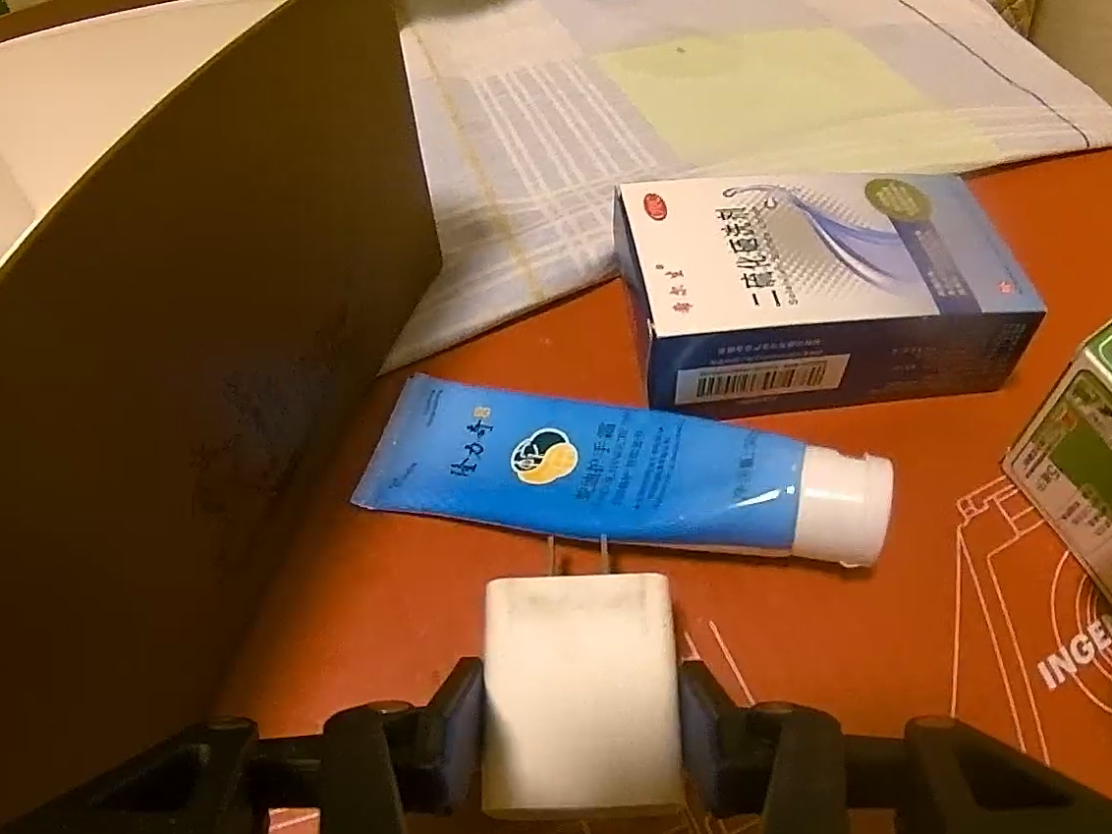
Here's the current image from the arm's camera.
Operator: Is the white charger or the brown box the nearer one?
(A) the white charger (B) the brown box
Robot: B
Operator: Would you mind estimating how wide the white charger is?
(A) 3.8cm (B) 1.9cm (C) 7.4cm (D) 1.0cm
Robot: A
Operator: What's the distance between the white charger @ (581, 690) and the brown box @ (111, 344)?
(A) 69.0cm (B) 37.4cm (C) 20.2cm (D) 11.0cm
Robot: D
